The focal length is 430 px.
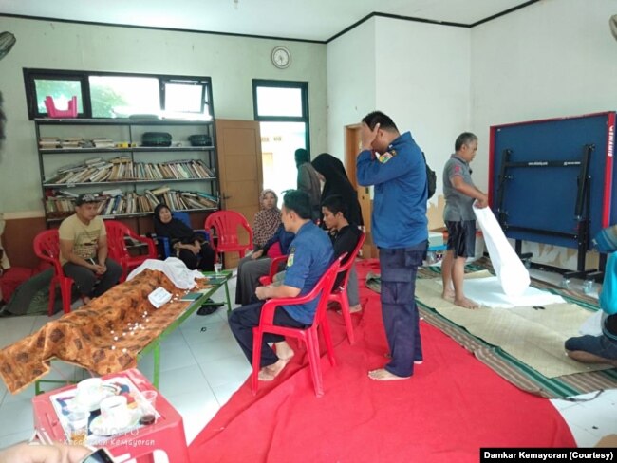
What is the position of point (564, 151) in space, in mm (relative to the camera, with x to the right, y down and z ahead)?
(2600, -815, 4344)

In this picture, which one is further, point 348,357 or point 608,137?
point 608,137

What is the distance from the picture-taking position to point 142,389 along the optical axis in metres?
1.64

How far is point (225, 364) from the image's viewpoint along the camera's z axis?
285 centimetres

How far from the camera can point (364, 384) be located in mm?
2457

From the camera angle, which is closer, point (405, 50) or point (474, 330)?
point (474, 330)

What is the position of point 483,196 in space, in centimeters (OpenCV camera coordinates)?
(138, -27, 337)

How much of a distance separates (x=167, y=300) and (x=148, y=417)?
1532mm

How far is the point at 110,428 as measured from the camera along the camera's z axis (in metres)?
1.36

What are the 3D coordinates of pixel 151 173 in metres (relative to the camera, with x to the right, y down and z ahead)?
(-1.96, -0.73, 5.33)

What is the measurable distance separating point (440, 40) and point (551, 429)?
5.11 m

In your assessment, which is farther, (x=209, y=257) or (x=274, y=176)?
(x=274, y=176)

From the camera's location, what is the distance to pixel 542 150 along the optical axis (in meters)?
4.57

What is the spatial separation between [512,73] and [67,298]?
5.48 metres

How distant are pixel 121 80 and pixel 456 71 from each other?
4.42 meters

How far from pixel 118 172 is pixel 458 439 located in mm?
4703

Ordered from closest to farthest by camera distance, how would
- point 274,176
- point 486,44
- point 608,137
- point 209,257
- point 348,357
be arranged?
point 348,357 → point 608,137 → point 209,257 → point 486,44 → point 274,176

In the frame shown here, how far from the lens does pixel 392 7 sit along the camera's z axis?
505 cm

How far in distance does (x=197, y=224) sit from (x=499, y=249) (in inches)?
149

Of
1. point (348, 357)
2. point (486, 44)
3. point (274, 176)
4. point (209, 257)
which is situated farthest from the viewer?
point (274, 176)

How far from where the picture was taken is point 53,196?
4.95 meters

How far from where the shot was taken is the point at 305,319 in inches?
92.7

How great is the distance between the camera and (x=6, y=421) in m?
2.27
